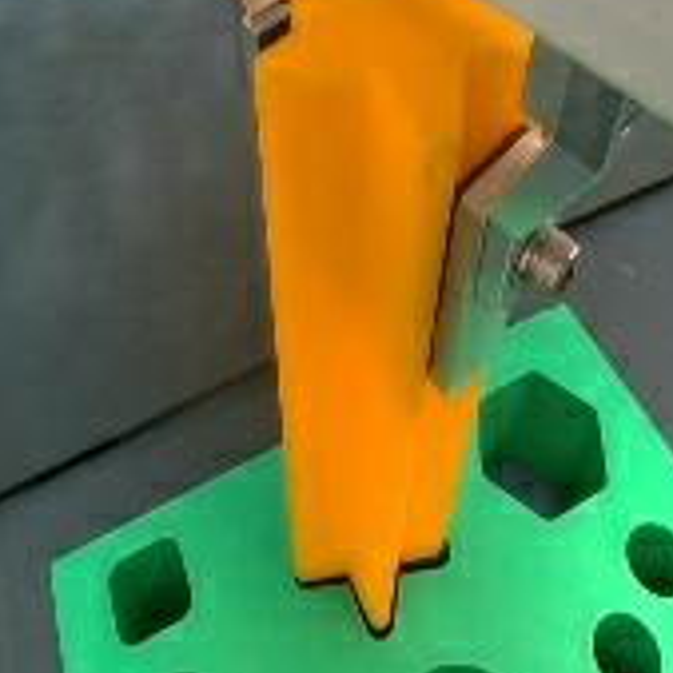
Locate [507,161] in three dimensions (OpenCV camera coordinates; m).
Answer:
(0.033, -0.025, 0.123)

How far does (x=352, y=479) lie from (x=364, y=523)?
1.1cm

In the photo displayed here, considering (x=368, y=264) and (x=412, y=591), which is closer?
(x=368, y=264)

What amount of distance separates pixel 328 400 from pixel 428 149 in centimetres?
7.0

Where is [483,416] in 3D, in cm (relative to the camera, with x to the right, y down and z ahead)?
(6.3, 2.6, 26.4)

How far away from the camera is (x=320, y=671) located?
0.200 m

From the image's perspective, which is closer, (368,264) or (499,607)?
(368,264)

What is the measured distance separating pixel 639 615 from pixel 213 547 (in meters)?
0.149

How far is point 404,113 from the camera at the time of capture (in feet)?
0.386

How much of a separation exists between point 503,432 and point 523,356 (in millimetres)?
30

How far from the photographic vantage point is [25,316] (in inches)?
11.35

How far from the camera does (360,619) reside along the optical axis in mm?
209

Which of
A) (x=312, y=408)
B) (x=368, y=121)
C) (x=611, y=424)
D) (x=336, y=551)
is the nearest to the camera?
(x=368, y=121)

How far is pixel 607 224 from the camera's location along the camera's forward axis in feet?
1.248

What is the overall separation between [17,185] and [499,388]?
22.5cm

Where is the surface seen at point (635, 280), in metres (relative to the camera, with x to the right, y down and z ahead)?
(0.170, -0.024, 0.356)

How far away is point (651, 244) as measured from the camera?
37.1cm

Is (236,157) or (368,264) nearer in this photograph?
(368,264)

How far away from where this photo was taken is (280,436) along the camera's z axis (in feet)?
1.009

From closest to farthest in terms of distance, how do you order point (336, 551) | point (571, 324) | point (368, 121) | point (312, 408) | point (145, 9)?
1. point (368, 121)
2. point (312, 408)
3. point (336, 551)
4. point (571, 324)
5. point (145, 9)

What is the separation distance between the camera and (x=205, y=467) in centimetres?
30.0

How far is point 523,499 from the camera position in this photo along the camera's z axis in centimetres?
28.1

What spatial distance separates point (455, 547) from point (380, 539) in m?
0.049
